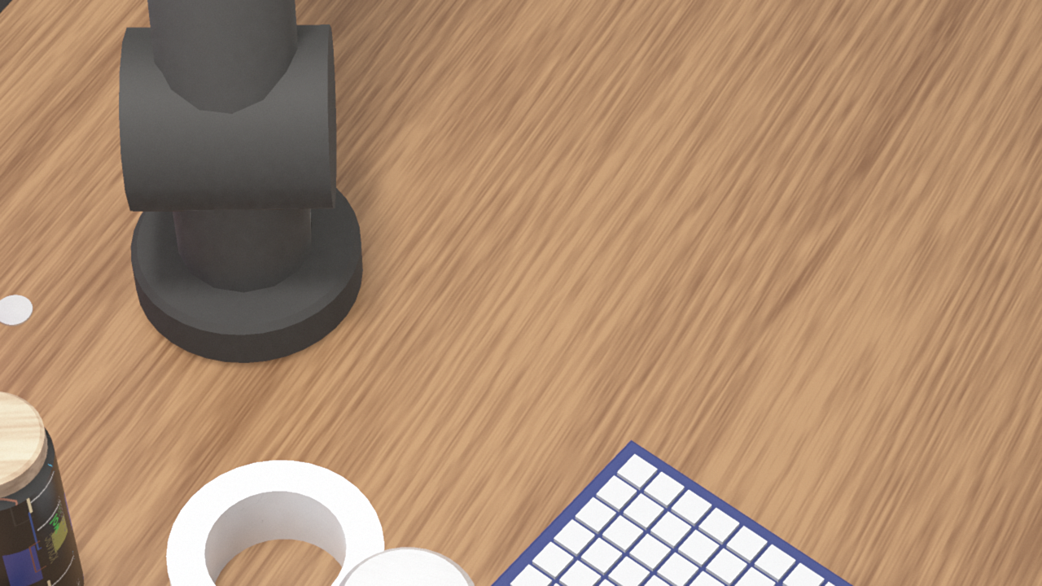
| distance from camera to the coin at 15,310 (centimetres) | 151 |
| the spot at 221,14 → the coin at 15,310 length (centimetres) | 28 |
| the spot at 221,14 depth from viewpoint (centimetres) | 133 |
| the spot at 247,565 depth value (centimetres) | 141 |
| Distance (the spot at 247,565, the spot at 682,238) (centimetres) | 34 |
